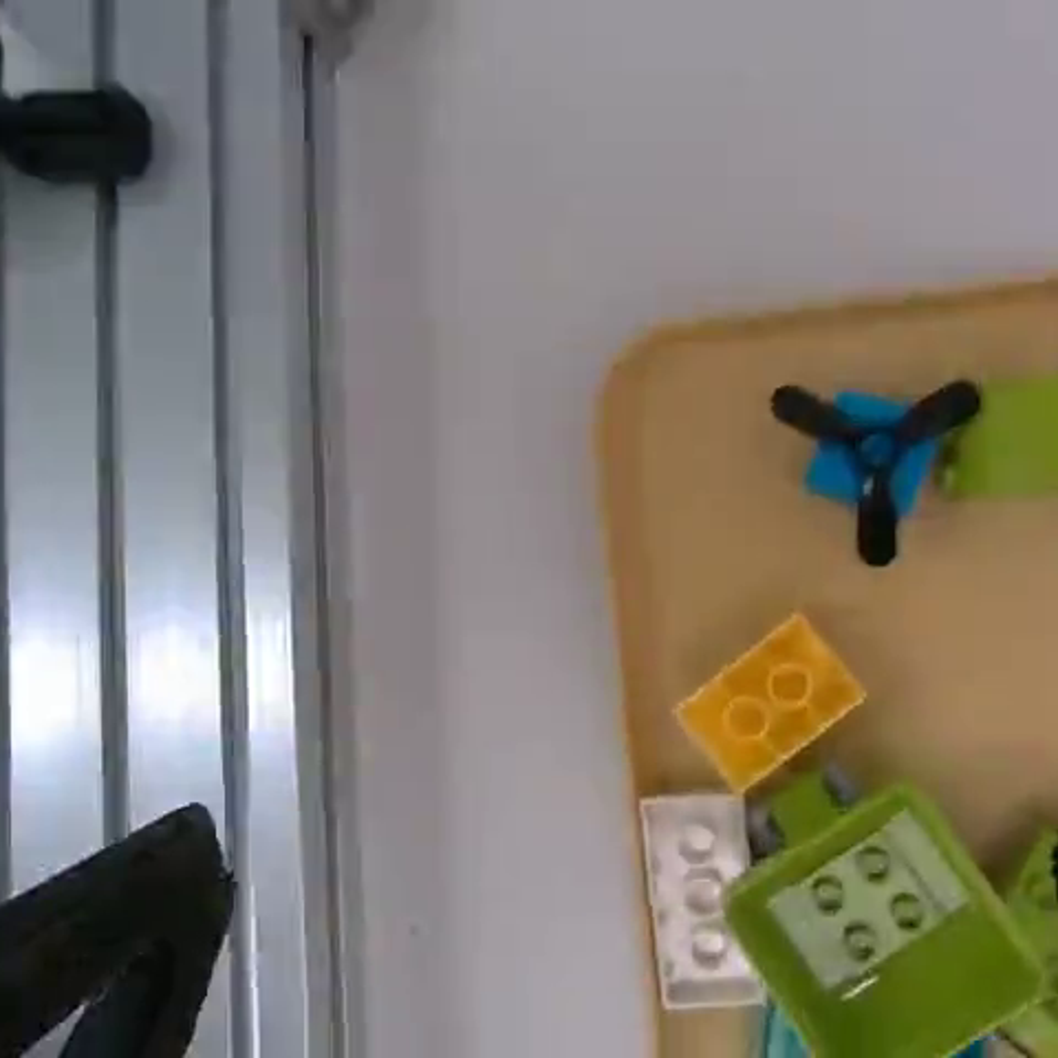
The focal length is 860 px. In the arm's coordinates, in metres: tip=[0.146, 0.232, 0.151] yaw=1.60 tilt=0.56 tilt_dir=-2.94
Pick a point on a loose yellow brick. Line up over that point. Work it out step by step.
Loose yellow brick: at (774, 702)
Where the gripper would land: (703, 699)
Error right in the picture ≈ 0.022 m
Error up in the picture ≈ -0.001 m
Picture right, in the arm's axes = (cos(yaw), sin(yaw)) = (cos(1.60), sin(1.60)) = (-0.029, 1.000)
Picture up, in the arm's axes = (-sin(yaw), cos(yaw)) = (-1.000, -0.029)
Move = error right × picture right + error up × picture up = 0.022 × (-0.029, 1.000) + (-0.001) × (-1.000, -0.029) = (0.000, 0.022) m
Target = tip + move = (0.146, 0.232) + (0.000, 0.022) = (0.146, 0.254) m
Distance to move = √(0.000² + 0.022²) = 0.022 m
Already lined up (within 0.02 m)? 0.022 ≥ 0.02, so no
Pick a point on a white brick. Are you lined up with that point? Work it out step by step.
White brick: at (699, 893)
Where the gripper would land: (703, 699)
Error right in the picture ≈ -0.002 m
Error up in the picture ≈ -0.061 m
Picture right, in the arm's axes = (cos(yaw), sin(yaw)) = (cos(1.60), sin(1.60)) = (-0.029, 1.000)
Picture up, in the arm's axes = (-sin(yaw), cos(yaw)) = (-1.000, -0.029)
Move = error right × picture right + error up × picture up = -0.002 × (-0.029, 1.000) + (-0.061) × (-1.000, -0.029) = (0.061, 0.000) m
Target = tip + move = (0.146, 0.232) + (0.061, 0.000) = (0.207, 0.232) m
Distance to move = √(0.061² + 0.000²) = 0.061 m
Lined up (within 0.02 m)? 0.061 ≥ 0.02, so no
